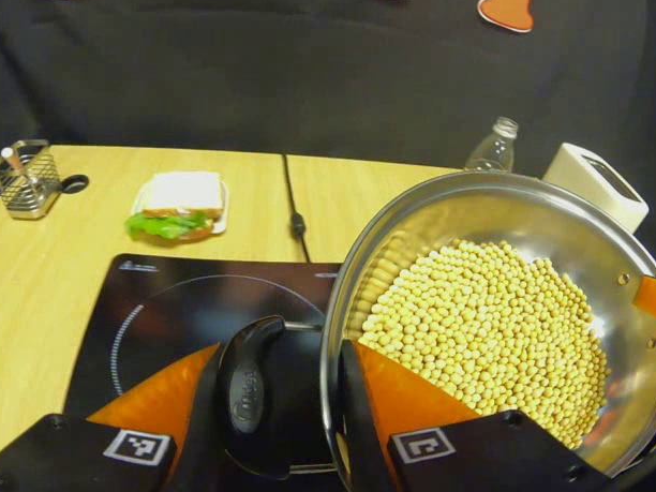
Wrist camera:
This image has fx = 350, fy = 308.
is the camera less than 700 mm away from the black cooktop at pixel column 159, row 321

Yes.

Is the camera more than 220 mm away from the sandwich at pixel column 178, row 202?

Yes.

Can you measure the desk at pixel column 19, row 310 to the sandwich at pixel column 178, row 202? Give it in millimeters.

274

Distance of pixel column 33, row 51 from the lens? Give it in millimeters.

383

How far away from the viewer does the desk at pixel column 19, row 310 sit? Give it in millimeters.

275

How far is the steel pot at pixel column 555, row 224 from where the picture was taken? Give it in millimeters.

242

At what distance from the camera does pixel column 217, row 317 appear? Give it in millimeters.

307

